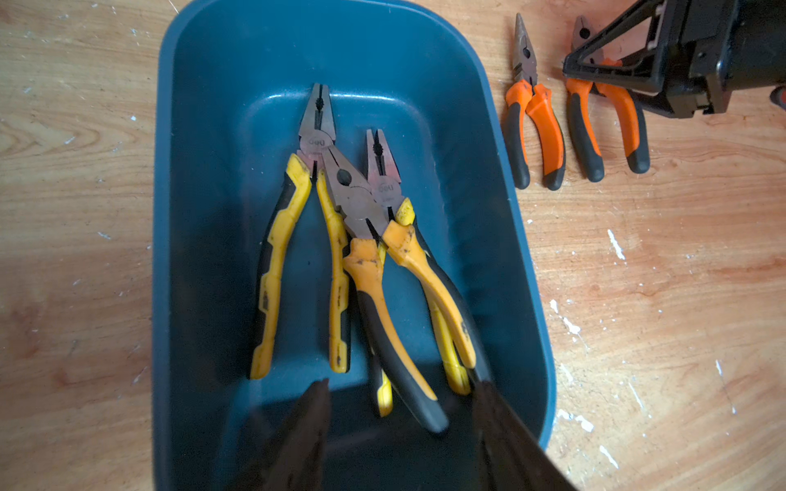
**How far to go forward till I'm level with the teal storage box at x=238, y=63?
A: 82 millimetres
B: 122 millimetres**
B

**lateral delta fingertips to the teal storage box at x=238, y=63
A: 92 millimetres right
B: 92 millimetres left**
B

